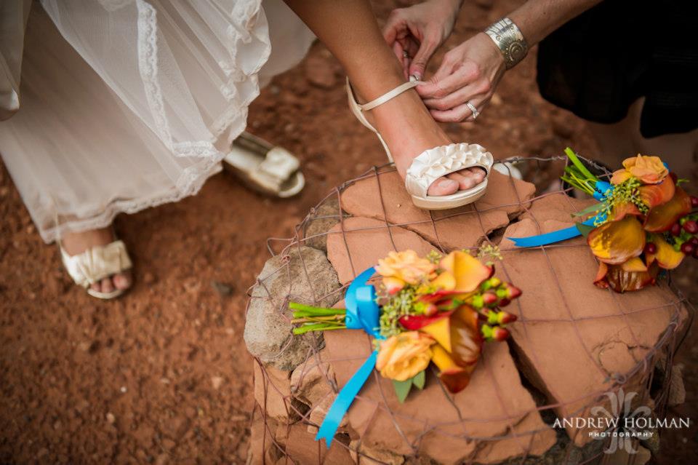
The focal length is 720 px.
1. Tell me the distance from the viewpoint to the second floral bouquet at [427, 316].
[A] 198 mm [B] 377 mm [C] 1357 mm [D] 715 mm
D
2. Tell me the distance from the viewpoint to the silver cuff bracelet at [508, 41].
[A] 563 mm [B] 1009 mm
B
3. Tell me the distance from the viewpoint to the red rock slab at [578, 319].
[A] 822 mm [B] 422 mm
A
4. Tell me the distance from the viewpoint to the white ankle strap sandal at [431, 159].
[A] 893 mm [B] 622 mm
A
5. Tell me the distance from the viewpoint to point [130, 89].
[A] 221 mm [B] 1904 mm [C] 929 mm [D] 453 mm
C
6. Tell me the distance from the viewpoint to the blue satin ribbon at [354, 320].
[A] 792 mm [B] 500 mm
A
